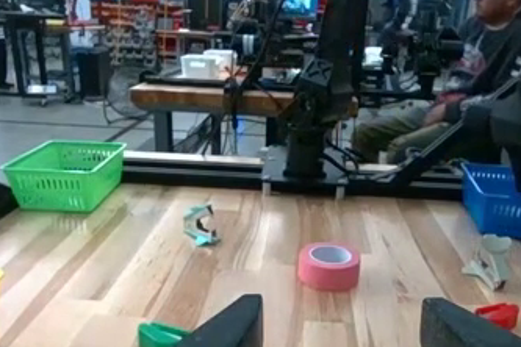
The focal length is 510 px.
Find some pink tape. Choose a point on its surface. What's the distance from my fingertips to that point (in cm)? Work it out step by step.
Where the fingertips would meet: at (346, 329), depth ≈ 11.0 cm
Pink tape: at (329, 260), depth ≈ 51.2 cm
Ahead = object depth - fingertip depth = 51.2 - 11.0 = 40.2 cm
Right of the fingertips ≈ 2.0 cm
Down from the fingertips ≈ 0.0 cm
Distance = √(ahead² + right² + down²) = √(40.2² + 2.0² + 0.0²) = 40.2 cm
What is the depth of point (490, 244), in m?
0.594
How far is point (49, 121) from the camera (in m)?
3.841
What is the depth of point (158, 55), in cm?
327.0
